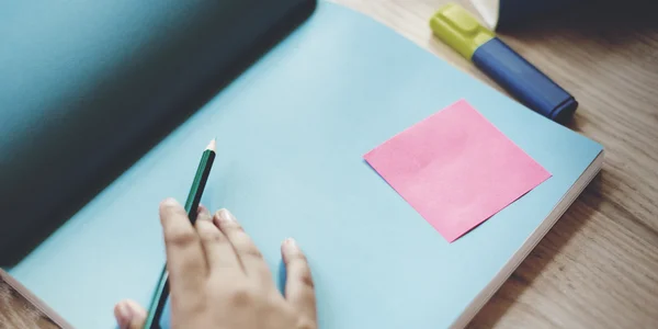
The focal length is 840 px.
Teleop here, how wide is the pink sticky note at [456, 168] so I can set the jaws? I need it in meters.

0.079 meters.

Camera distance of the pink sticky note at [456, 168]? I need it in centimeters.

47.7 centimeters.

